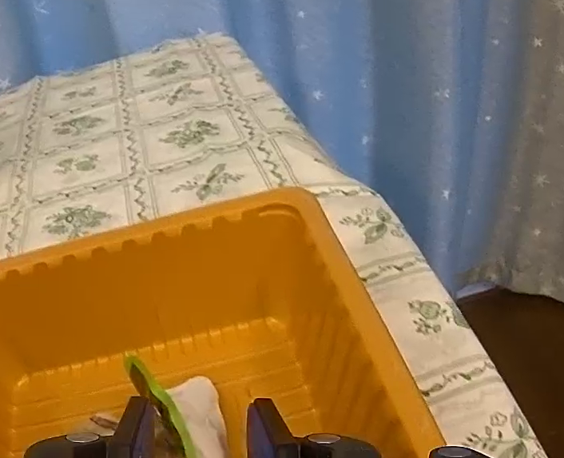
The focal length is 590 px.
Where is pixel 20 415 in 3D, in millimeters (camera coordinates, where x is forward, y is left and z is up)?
(290, 139, -100)

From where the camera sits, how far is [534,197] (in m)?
1.195

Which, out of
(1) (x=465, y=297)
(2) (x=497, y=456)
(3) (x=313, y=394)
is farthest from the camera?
(1) (x=465, y=297)

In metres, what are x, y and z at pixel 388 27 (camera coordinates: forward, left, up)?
(0.862, -0.166, 0.303)

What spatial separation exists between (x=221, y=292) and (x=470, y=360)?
0.452 ft

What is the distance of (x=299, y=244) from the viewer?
0.303 m

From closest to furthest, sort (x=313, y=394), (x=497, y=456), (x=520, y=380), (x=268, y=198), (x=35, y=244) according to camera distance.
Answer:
(x=497, y=456) → (x=313, y=394) → (x=268, y=198) → (x=35, y=244) → (x=520, y=380)

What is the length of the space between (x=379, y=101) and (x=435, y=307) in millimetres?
686

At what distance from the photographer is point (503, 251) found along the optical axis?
1.298 meters

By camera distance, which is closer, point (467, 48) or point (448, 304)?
point (448, 304)

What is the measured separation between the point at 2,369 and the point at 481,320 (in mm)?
1190

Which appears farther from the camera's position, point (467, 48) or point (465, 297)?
point (465, 297)

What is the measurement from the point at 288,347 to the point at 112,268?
0.102 metres

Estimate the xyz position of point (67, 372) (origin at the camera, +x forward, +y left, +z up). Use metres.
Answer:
(0.313, 0.119, -0.080)

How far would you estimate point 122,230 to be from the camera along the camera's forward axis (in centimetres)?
30.8

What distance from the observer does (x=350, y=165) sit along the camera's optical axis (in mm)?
1023

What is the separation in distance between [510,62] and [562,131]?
192 mm

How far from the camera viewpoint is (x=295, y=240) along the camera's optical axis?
12.07 inches

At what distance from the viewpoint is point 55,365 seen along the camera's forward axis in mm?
314

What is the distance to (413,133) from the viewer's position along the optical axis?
0.945m

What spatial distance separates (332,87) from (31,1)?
471mm

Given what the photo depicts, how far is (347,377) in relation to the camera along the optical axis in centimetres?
24.5

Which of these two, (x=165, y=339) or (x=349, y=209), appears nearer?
(x=165, y=339)
